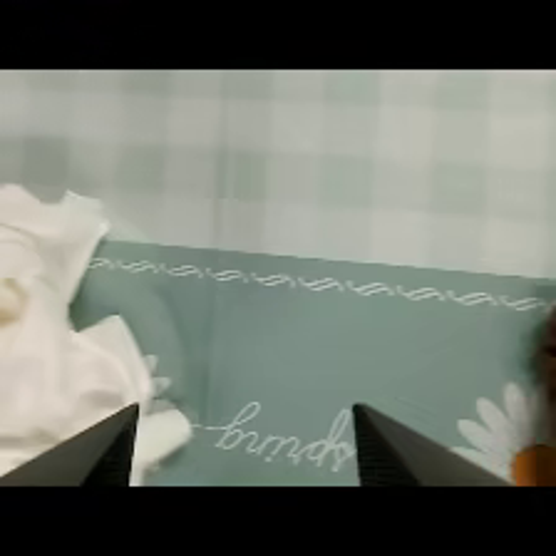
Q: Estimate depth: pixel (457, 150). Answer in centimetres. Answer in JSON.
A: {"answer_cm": 43.5}
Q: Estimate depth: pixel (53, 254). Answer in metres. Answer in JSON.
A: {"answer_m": 0.463}
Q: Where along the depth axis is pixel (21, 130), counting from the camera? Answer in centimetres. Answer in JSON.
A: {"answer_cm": 48.3}
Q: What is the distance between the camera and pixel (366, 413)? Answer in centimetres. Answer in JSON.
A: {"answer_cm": 18.5}
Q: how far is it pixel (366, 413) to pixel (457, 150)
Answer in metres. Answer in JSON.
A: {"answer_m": 0.320}
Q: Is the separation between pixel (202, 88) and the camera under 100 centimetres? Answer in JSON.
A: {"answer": true}
